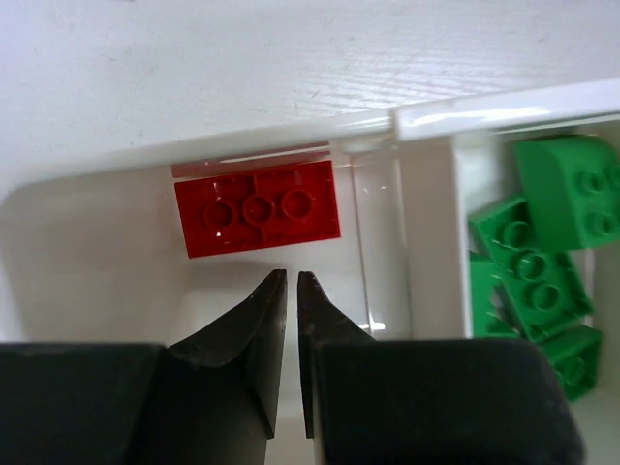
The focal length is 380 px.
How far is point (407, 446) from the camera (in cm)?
2.9
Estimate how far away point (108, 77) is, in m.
0.164
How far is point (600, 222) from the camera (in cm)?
14.2
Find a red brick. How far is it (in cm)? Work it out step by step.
Position in the image: (257, 207)
Edge pixels: (181, 220), (335, 198)
Size in the image = √((335 - 181)² + (220 - 198)²) = 156 px
Physical size ≈ 6.1 cm
Depth = focal length × physical size / size in the image = 380 × 6.1 / 156 = 14.9 cm
